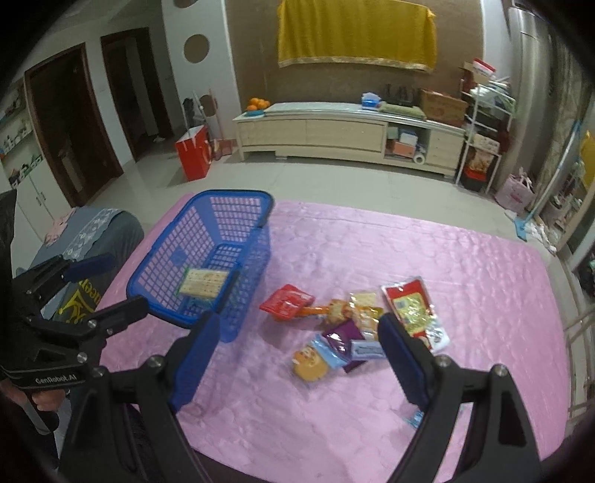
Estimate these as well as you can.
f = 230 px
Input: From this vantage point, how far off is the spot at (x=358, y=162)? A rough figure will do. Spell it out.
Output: one thousand six hundred five millimetres
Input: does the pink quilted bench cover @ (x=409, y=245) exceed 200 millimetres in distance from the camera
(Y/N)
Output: Y
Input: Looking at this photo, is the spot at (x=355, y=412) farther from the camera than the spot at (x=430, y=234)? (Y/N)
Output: N
